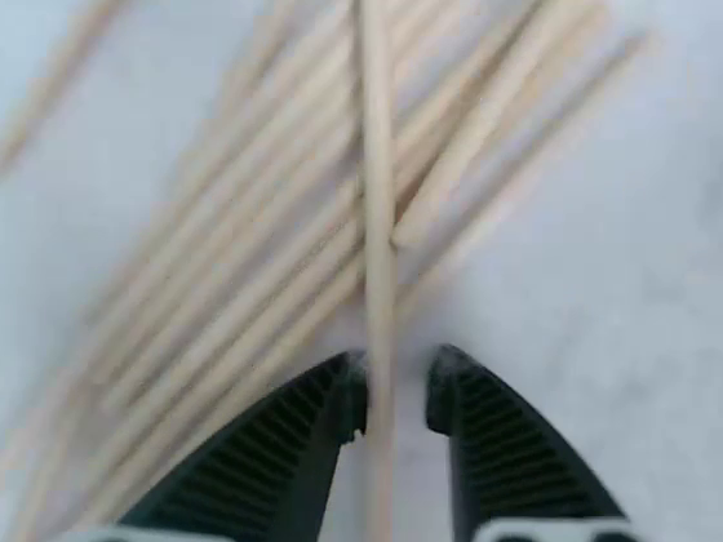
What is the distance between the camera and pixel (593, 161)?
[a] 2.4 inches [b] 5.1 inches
[b]
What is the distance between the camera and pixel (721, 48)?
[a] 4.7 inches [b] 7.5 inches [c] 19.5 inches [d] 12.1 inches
[a]
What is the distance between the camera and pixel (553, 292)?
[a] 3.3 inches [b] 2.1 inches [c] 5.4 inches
[c]
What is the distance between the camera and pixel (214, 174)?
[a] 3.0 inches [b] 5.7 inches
[b]
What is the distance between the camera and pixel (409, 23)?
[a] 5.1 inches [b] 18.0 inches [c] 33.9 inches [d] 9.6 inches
[a]
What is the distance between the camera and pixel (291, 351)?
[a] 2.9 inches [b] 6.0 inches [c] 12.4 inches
[b]
